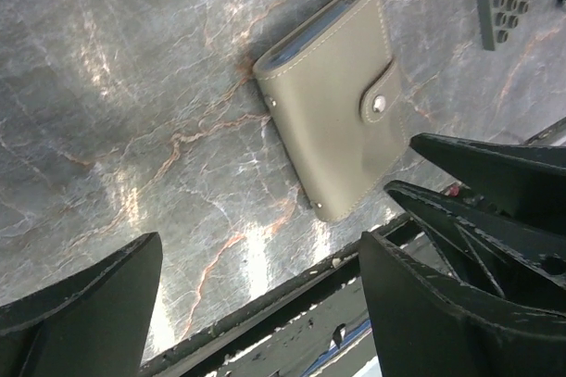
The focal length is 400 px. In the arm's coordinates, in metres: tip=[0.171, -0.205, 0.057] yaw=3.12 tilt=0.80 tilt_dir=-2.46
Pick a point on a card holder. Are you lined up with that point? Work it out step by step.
Card holder: at (331, 92)
Spot straight below the gripper: (191, 197)
Gap right in the image ≈ 0.067 m
Gap up in the image ≈ 0.044 m
Image right, in the arm's axes = (cos(yaw), sin(yaw)) = (cos(3.12), sin(3.12)) = (-1.000, 0.022)
Image up, in the arm's axes = (-sin(yaw), cos(yaw)) = (-0.022, -1.000)
Move = gap right × image right + gap up × image up = 0.067 × (-1.000, 0.022) + 0.044 × (-0.022, -1.000) = (-0.068, -0.043) m
Target = tip + move = (0.171, -0.205) + (-0.068, -0.043) = (0.103, -0.248) m
Length of the move = √((-0.068)² + (-0.043)²) = 0.080 m
Lined up (within 0.02 m)? 0.080 ≥ 0.02, so no
